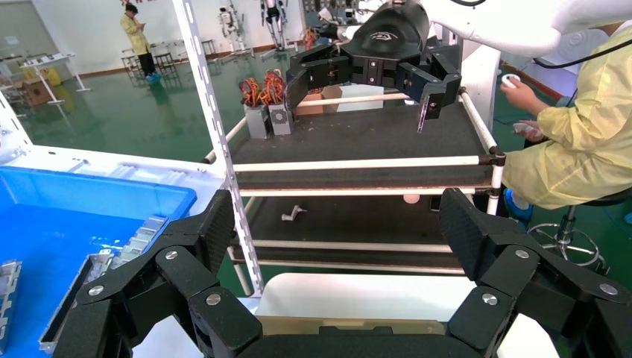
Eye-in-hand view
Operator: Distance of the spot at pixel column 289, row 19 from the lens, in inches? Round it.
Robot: about 210in
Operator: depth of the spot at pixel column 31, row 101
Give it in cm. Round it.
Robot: about 471cm
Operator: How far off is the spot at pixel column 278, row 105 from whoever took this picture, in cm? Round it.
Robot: about 152cm
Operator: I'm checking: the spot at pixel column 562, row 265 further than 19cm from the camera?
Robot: no
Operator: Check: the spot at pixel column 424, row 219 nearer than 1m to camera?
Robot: no
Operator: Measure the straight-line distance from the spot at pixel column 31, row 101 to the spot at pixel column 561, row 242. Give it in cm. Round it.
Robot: about 642cm
